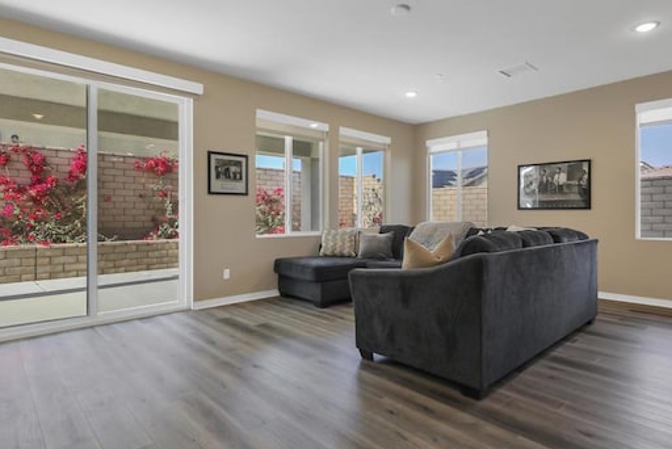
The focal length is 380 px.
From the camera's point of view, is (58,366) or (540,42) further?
(540,42)

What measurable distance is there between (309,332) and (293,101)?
3.11 meters

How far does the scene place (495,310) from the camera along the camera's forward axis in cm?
214

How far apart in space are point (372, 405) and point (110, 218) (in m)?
3.17

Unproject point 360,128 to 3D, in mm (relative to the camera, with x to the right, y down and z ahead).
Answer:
(393, -1506, 5940)

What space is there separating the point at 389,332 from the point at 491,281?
81 cm

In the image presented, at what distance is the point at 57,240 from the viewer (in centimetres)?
364

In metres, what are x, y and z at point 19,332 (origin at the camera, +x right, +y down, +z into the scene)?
(-2.64, 0.90, 3.38)

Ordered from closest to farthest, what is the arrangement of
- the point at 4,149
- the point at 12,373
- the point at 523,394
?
the point at 523,394 → the point at 12,373 → the point at 4,149

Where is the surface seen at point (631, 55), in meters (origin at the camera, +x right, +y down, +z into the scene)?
(2.98, -1.69, 3.67)

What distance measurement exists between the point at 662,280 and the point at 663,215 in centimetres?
73

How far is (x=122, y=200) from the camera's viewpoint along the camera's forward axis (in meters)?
3.98

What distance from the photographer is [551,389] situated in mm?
2215

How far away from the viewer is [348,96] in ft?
17.1

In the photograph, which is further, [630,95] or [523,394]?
[630,95]

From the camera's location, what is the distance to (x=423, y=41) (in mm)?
3489

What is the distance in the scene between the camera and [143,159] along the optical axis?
412 centimetres

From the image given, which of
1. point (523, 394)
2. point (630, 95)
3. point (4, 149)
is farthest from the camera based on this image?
point (630, 95)

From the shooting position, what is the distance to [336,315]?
4.03m

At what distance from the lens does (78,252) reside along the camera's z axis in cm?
370

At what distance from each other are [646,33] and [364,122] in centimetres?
361

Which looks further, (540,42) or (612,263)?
(612,263)

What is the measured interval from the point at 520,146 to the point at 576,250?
267 cm
